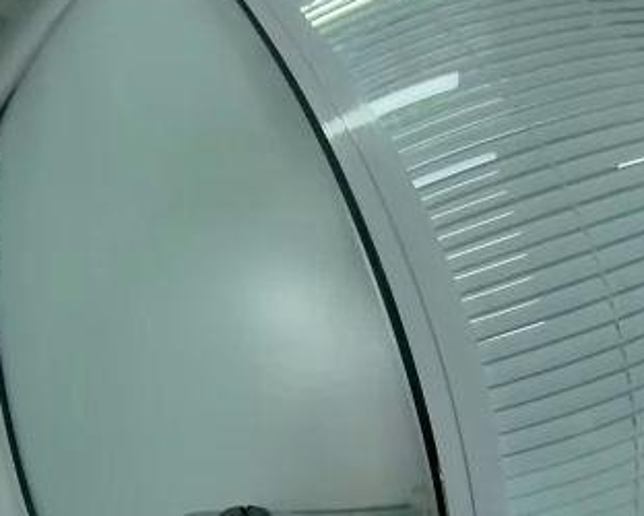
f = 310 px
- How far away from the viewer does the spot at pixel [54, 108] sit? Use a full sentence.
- The spot at pixel [54, 108] is at a depth of 62.0 centimetres.
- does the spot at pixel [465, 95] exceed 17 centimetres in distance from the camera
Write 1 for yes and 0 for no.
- 1
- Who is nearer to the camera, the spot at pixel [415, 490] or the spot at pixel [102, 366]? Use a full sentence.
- The nearer to the camera, of the spot at pixel [415, 490] and the spot at pixel [102, 366], is the spot at pixel [415, 490].
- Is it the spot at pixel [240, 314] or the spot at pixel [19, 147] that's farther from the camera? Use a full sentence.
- Of the spot at pixel [240, 314] and the spot at pixel [19, 147], the one sitting further away is the spot at pixel [19, 147].
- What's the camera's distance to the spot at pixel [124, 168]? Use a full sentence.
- The spot at pixel [124, 168] appears at a camera distance of 47.5 centimetres.
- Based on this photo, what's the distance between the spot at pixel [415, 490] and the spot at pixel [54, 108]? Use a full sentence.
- The segment joining the spot at pixel [415, 490] and the spot at pixel [54, 108] has a length of 105.1 centimetres.
